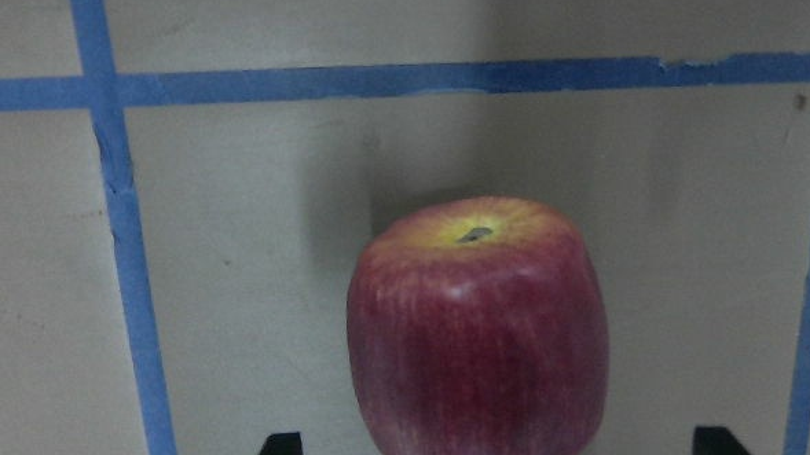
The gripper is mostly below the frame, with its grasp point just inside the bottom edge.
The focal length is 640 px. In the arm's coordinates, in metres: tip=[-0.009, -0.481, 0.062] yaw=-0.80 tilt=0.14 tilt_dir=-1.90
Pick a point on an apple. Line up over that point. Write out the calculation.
Apple: pixel (477, 330)
Spot straight below the gripper: (493, 444)
Offset right in the picture ≈ -0.004 m
Offset up in the picture ≈ 0.032 m
Picture right, in the arm's axes = (cos(yaw), sin(yaw)) = (cos(-0.80), sin(-0.80)) = (0.697, -0.717)
Picture up, in the arm's axes = (-sin(yaw), cos(yaw)) = (0.717, 0.697)
Move = offset right × picture right + offset up × picture up = -0.004 × (0.697, -0.717) + 0.032 × (0.717, 0.697) = (0.020, 0.025) m
Goal = tip + move = (-0.009, -0.481) + (0.020, 0.025) = (0.011, -0.456) m
Length of the move = √(0.020² + 0.025²) = 0.032 m
Already lined up (within 0.02 m)? 0.032 ≥ 0.02, so no
